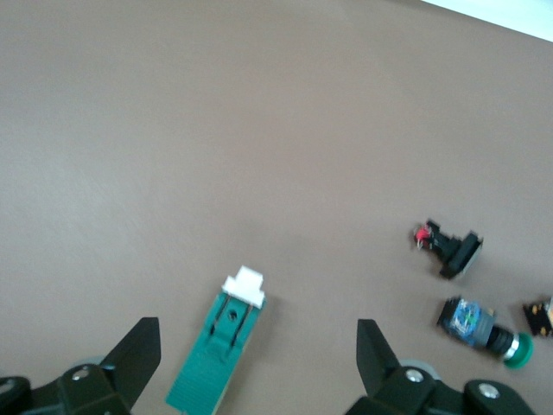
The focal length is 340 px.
The load switch seen at (217, 354) has a depth from the camera of 301 millimeters.
Pixel (200, 211) has a depth from the camera of 383 millimeters.
Pixel (432, 20) has a depth from the camera of 522 millimeters.
Pixel (224, 73) has a depth from the camera of 455 millimeters.
